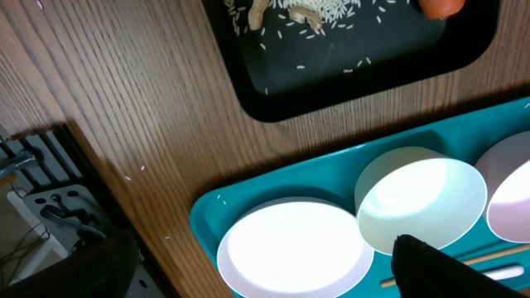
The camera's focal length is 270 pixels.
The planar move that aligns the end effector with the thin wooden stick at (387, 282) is 17 centimeters right and 26 centimeters down.
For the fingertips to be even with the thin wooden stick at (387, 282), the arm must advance 18 centimeters.
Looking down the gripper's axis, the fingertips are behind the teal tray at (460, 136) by 18 centimeters.
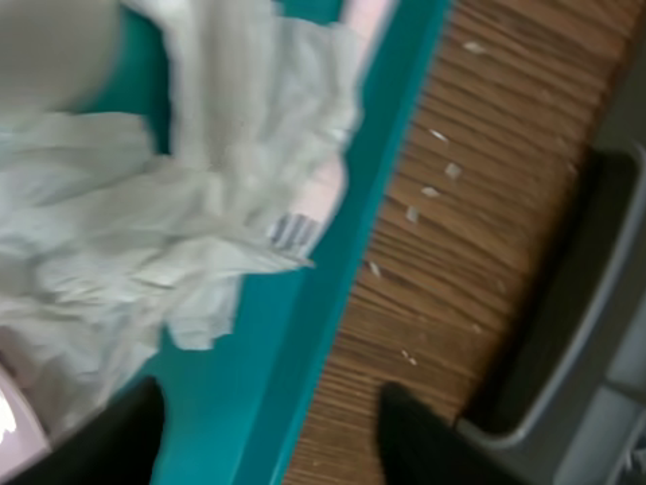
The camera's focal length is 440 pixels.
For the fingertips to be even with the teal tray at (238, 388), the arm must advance 7 centimeters.
